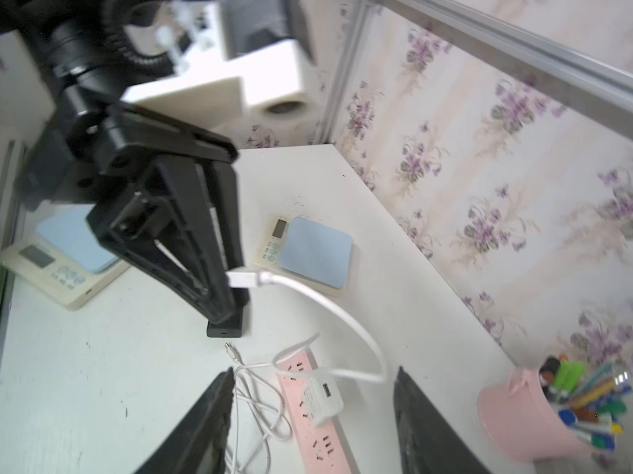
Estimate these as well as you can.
Prompt: How much approach distance remains between the fingertips and the pink power strip at (x=323, y=455)?
[A] 19.5 centimeters
[B] 10.6 centimeters
Response: B

Prompt: Where does the white adapter at (x=320, y=395) lie vertically with respect to the gripper's line of approach, according to the wrist camera?
[A] 18.9 centimeters up
[B] 18.9 centimeters down
Response: B

Prompt: Give me the range from the camera to the white adapter at (x=320, y=395).
[A] 20.6 centimeters
[B] 29.1 centimeters
Response: B

Prompt: Lining up with the pink power strip at (x=323, y=455) — what's the left/right and up/down move for the gripper?
[A] 1.5 centimeters to the right, 26.0 centimeters down
[B] 1.5 centimeters to the right, 26.0 centimeters up
Response: A

